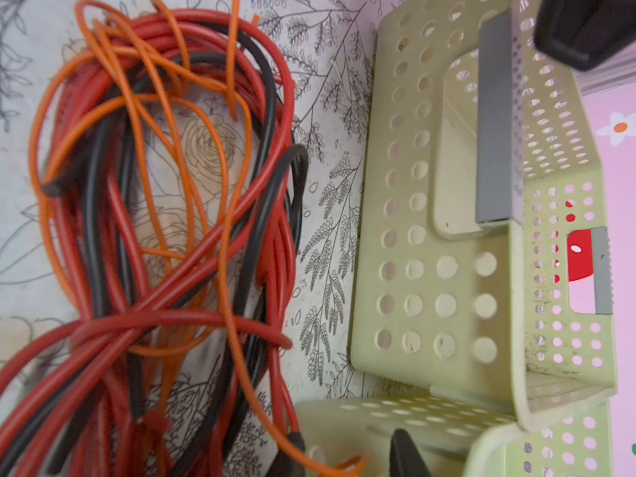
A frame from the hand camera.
Out of the spot at pixel x=617, y=48 and the spot at pixel x=128, y=296, closest to the camera is the spot at pixel x=617, y=48.
Comparing how far the spot at pixel x=290, y=354 and the spot at pixel x=126, y=239 are from the camera, the farther is the spot at pixel x=290, y=354.
The camera sees the spot at pixel x=8, y=31 at a depth of 10 cm.
For the spot at pixel x=0, y=443 versus the spot at pixel x=154, y=462, closer to the camera is the spot at pixel x=0, y=443.
The spot at pixel x=128, y=296 and the spot at pixel x=154, y=462 are 6 cm apart.
The straight-line distance between the spot at pixel x=617, y=48 and the spot at pixel x=0, y=443 is 15 cm.
The spot at pixel x=8, y=31 lies at a distance from the spot at pixel x=126, y=239 of about 6 cm.
